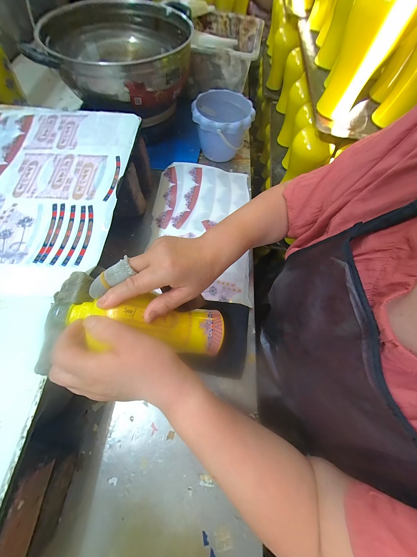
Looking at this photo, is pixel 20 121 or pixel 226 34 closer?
pixel 20 121

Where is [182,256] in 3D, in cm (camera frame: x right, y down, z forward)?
(-2.9, -2.5, 20.9)

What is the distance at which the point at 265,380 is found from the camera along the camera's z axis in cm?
34.7

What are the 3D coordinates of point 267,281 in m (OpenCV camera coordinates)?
(0.140, 0.007, 0.445)

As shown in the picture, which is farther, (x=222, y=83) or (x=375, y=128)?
(x=222, y=83)

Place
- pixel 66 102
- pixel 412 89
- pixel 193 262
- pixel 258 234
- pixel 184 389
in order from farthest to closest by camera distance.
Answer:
1. pixel 66 102
2. pixel 412 89
3. pixel 258 234
4. pixel 193 262
5. pixel 184 389

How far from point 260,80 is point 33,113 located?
58.35 inches

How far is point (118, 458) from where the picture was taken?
29.5cm

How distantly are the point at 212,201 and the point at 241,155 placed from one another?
0.732 ft

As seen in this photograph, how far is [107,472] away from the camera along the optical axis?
0.289 metres

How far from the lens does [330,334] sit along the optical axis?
0.201 m

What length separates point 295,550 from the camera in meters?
0.175

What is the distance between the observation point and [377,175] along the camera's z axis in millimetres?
191

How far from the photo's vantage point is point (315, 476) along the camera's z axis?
0.698 feet

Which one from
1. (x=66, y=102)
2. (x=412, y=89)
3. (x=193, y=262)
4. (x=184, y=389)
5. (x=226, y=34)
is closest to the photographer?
(x=184, y=389)

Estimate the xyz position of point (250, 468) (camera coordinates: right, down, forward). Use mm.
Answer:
(41, 183, 181)

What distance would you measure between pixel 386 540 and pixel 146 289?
281 mm

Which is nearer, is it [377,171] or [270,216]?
[377,171]

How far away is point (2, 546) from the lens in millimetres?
186

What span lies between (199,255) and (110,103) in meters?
0.455

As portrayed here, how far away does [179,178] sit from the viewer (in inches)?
20.29

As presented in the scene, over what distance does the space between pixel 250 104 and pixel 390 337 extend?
60.2cm
